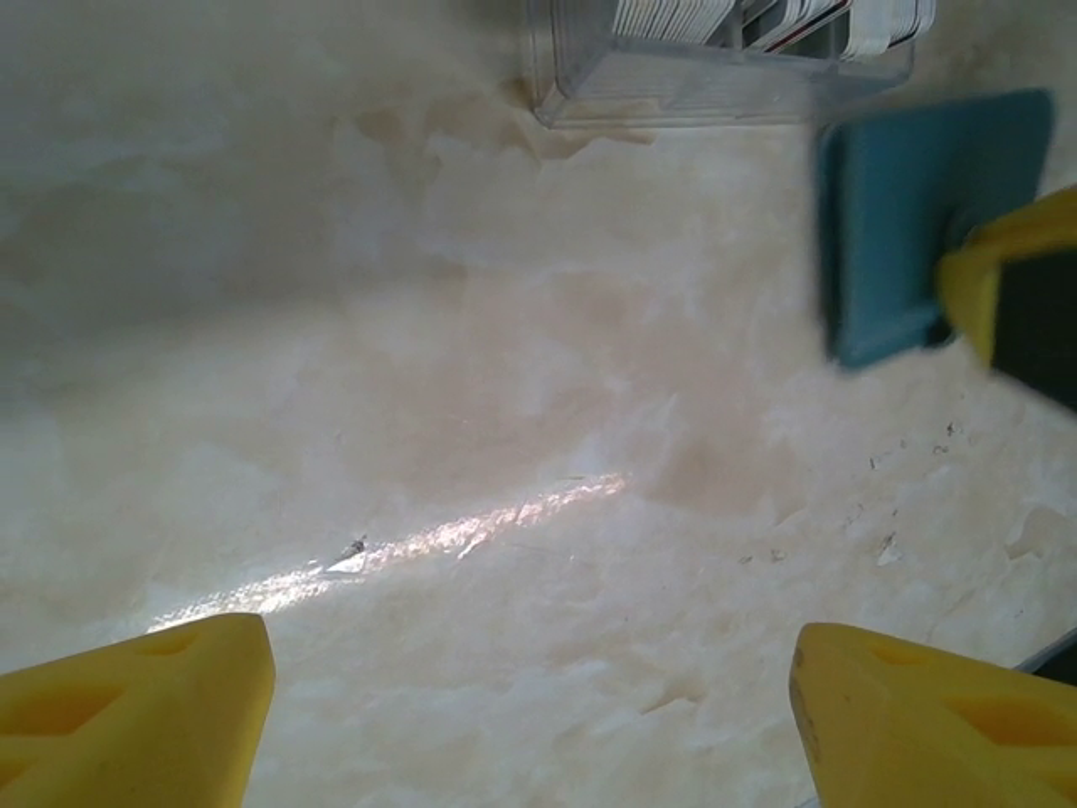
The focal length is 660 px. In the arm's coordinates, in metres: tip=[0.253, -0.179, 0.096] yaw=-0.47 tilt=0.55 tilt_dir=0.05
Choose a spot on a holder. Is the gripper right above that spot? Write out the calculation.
Holder: pixel (928, 204)
Spot straight below the gripper: (376, 488)
Error right in the picture ≈ 0.182 m
Error up in the picture ≈ 0.078 m
Picture right, in the arm's axes = (cos(yaw), sin(yaw)) = (cos(-0.47), sin(-0.47)) = (0.892, -0.453)
Picture up, in the arm's axes = (-sin(yaw), cos(yaw)) = (0.453, 0.892)
Move = error right × picture right + error up × picture up = 0.182 × (0.892, -0.453) + 0.078 × (0.453, 0.892) = (0.198, -0.013) m
New position = tip + move = (0.253, -0.179) + (0.198, -0.013) = (0.451, -0.192) m
Length of the move = √(0.198² + (-0.013)²) = 0.198 m
Lined up (within 0.02 m)? 0.198 ≥ 0.02, so no
